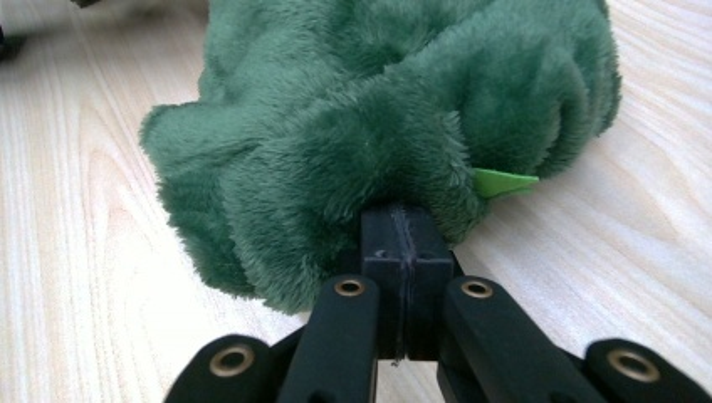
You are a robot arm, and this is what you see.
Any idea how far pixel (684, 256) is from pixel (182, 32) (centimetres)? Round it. Roughly 27 centimetres in a straight line.
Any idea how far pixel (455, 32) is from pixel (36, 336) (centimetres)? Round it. Roughly 19 centimetres in a straight line.
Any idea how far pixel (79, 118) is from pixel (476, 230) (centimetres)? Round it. Roughly 22 centimetres in a straight line.
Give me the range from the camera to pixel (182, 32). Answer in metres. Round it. Maybe 0.23 metres.
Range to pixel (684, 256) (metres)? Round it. Close to 0.12 metres.
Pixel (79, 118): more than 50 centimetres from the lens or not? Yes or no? No.
